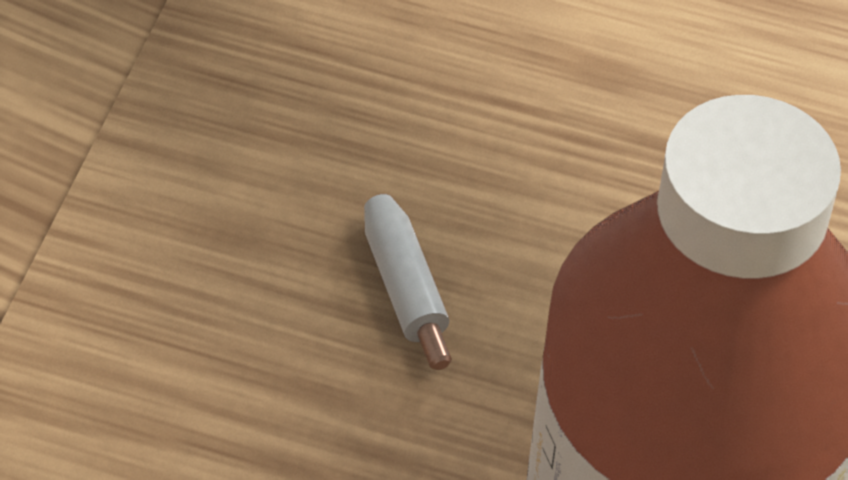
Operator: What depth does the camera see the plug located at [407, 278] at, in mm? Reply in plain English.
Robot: The image puts the plug located at [407, 278] at a depth of 618 mm.
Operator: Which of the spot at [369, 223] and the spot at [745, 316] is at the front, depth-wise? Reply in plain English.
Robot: Of the spot at [369, 223] and the spot at [745, 316], the camera is closer to the spot at [745, 316].
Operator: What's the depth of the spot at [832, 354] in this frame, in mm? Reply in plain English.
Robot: The scene depth at the spot at [832, 354] is 471 mm.
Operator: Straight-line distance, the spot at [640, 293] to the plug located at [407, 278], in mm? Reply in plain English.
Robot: As the crow flies, the spot at [640, 293] to the plug located at [407, 278] is 156 mm.
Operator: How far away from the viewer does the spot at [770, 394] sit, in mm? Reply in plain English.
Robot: The spot at [770, 394] appears at a camera distance of 467 mm.
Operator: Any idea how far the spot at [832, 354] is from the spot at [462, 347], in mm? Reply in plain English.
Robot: The real-world distance between the spot at [832, 354] and the spot at [462, 347] is approximately 162 mm.
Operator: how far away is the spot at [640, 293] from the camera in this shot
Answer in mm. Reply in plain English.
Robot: The depth of the spot at [640, 293] is 468 mm.
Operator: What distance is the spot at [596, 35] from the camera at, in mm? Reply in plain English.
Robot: The image puts the spot at [596, 35] at a depth of 679 mm.
